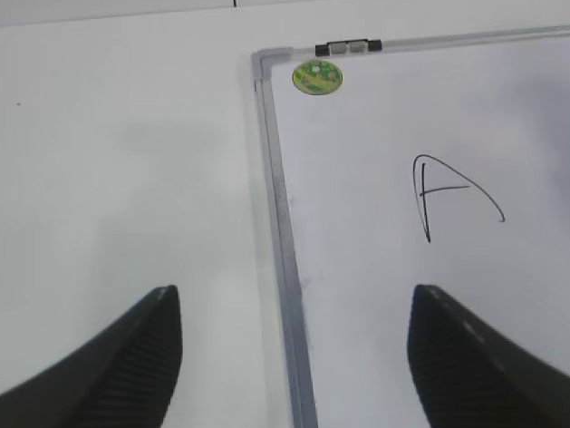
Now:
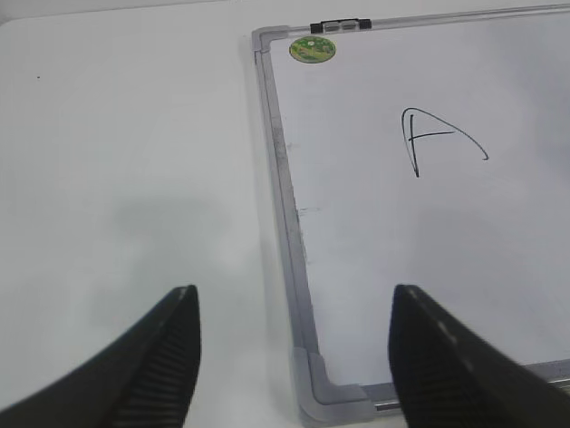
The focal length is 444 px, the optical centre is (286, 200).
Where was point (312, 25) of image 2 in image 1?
[317, 47]
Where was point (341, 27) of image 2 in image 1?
[348, 49]
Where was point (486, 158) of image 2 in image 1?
[502, 219]
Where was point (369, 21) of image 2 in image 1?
[379, 42]
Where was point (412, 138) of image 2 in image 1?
[424, 193]
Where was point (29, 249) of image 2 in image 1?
[16, 325]
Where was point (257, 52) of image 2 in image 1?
[257, 80]
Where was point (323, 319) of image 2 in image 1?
[325, 417]
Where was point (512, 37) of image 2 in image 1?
[535, 65]
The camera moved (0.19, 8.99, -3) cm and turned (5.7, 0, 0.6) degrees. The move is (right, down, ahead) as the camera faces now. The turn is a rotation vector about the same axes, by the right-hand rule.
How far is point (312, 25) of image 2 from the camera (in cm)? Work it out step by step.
In image 1: (317, 47)
Lens distortion: small
Without the rotation = (317, 47) rotated by (-5.7, 0, -0.6) degrees = (315, 95)
Disparity in y = 95 − 25 = 70 px
Pixels from centre = 95 − 200 = -105 px
Depth = (focal length × move down − pixels from centre × move ahead) / disparity = (444 × 8.99 − (-105) × (-3)) / 70 = (3991.56 − 315) / 70 = 3676.56 / 70 = 52.5 cm
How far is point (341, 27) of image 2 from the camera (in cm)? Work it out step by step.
In image 1: (348, 49)
Lens distortion: small
Without the rotation = (348, 49) rotated by (-5.7, 0, -0.6) degrees = (345, 96)
Disparity in y = 96 − 27 = 69 px
Pixels from centre = 96 − 200 = -104 px
Depth = (focal length × move down − pixels from centre × move ahead) / disparity = (444 × 8.99 − (-104) × (-3)) / 69 = (3991.56 − 312) / 69 = 3679.56 / 69 = 53.3 cm
